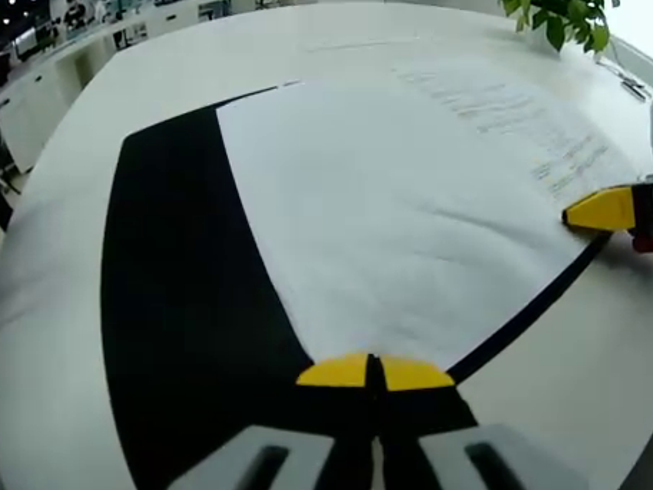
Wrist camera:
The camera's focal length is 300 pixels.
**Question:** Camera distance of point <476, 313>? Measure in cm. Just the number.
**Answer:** 13.1

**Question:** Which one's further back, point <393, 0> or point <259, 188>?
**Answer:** point <393, 0>

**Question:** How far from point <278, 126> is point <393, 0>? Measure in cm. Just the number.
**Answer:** 371.5

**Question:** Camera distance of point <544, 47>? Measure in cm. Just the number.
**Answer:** 53.7

